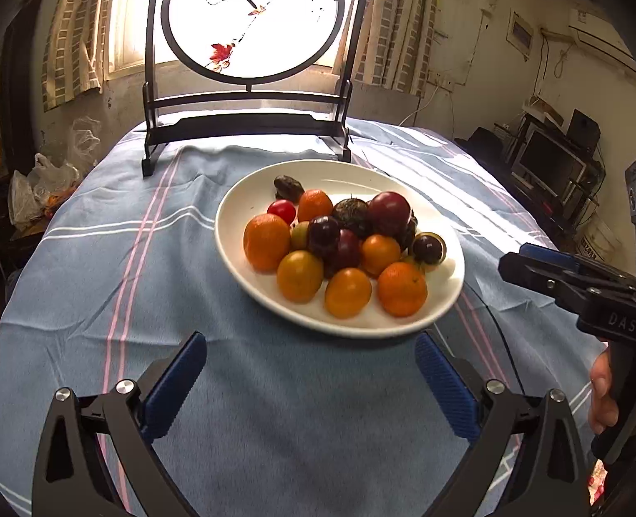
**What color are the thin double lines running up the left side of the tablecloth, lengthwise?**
The thin double lines running up the left side are pink.

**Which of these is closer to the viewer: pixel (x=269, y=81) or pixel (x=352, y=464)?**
Pixel (x=352, y=464)

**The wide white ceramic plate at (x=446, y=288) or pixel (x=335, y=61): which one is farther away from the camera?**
Pixel (x=335, y=61)

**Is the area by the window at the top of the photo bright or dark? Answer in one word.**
Bright

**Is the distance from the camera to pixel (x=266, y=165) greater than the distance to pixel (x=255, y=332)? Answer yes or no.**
Yes

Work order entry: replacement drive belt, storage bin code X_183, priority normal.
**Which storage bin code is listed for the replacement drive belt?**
The storage bin code listed for the drive belt is X_183.

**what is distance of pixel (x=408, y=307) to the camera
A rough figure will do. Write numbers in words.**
Nineteen centimetres

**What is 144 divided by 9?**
144 divided by 9 is 16.

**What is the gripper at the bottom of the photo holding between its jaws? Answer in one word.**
Nothing

